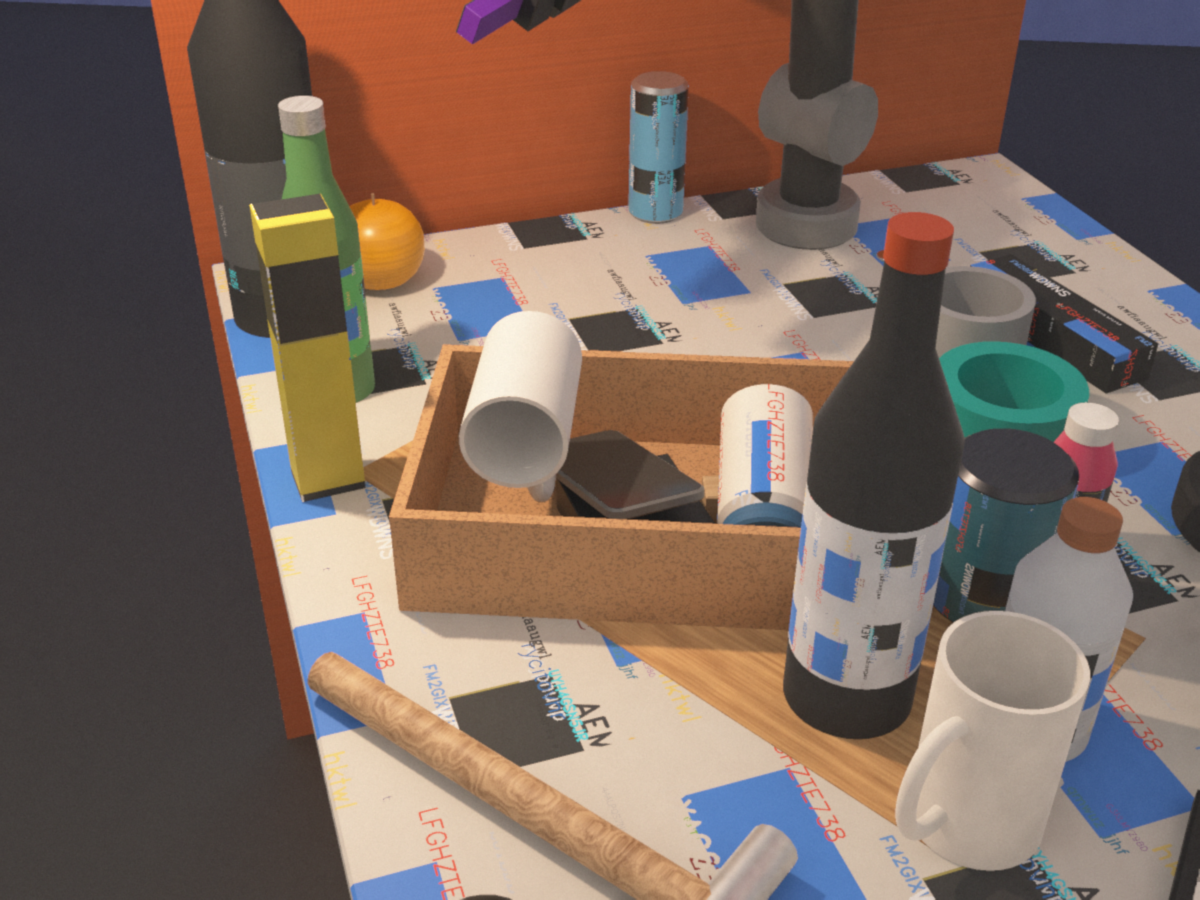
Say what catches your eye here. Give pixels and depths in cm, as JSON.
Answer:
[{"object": "can", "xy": [657, 146], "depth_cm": 125.4}, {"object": "bottle", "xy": [877, 505], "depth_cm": 67.2}]

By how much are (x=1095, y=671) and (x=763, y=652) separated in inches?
7.70

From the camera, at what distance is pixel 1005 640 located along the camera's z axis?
2.278 feet

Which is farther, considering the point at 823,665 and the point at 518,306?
the point at 518,306

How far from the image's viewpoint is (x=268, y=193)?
105.1cm

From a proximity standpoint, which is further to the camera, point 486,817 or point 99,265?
point 99,265

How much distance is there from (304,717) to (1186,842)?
1122 mm

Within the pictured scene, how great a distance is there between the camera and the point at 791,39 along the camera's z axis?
118.6cm

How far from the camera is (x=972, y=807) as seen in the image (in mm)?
673

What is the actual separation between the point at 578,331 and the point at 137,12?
3.175 meters

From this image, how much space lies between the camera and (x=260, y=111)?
3.326 feet

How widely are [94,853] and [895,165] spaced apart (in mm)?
1140

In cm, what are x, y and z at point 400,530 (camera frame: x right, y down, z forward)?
(-12.0, 4.8, 81.5)

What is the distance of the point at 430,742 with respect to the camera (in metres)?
0.736

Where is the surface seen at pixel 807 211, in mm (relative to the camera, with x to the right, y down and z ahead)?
(191, -220, 1248)

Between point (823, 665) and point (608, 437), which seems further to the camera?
point (608, 437)

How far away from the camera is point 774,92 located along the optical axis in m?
1.219

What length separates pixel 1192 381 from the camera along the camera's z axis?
42.53 inches
